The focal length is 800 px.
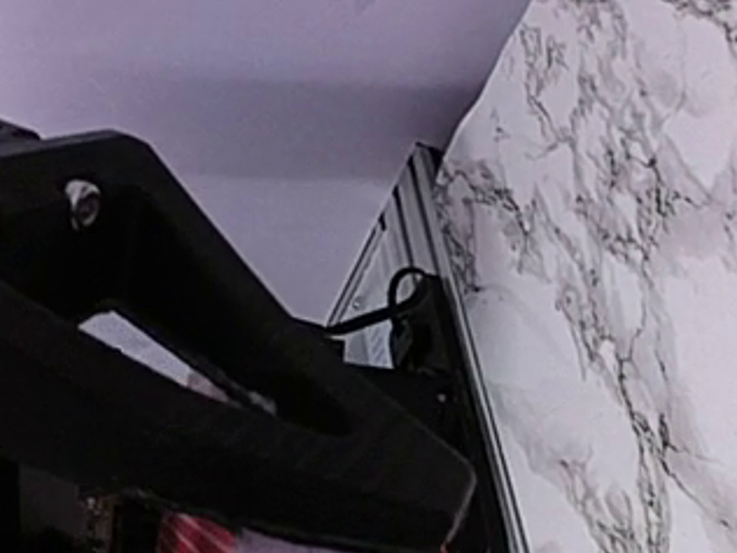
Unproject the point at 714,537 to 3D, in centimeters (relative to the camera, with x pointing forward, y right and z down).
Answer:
(25.3, 12.0, 9.2)

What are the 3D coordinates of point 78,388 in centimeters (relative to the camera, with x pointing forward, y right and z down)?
(7.3, -2.8, 1.1)

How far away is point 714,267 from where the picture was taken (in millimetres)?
281

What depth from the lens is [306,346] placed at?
10.2 centimetres

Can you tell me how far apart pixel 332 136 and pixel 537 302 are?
24.9 cm

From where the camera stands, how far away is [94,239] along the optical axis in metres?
0.107

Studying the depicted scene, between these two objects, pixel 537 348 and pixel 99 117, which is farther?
pixel 99 117

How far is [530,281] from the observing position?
40.8cm

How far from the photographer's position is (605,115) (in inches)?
14.49

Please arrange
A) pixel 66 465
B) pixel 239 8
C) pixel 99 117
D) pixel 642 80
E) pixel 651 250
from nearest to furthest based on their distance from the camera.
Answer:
pixel 66 465, pixel 651 250, pixel 642 80, pixel 239 8, pixel 99 117

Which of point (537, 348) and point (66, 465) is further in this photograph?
point (537, 348)

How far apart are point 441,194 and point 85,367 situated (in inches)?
18.51

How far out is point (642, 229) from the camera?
326mm

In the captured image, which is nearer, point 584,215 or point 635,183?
point 635,183

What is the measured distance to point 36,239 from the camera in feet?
0.315

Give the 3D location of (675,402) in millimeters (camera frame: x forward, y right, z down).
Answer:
(289, 116, 48)

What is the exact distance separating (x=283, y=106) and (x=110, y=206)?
0.469 m

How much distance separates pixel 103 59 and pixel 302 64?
137mm

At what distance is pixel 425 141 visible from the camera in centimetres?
60.0

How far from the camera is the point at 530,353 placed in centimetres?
39.6

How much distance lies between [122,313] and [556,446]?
0.281m

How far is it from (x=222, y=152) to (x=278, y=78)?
0.078 metres

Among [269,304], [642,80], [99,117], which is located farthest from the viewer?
[99,117]
